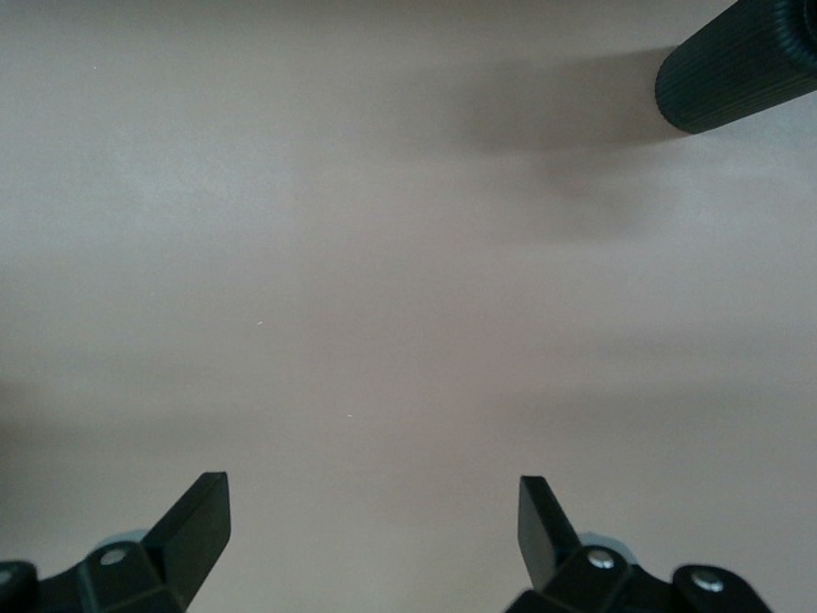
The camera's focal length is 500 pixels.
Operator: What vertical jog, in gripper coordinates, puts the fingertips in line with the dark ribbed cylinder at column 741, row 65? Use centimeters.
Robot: 22.6 centimeters up
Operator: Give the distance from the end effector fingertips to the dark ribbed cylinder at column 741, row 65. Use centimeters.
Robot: roughly 43.6 centimeters
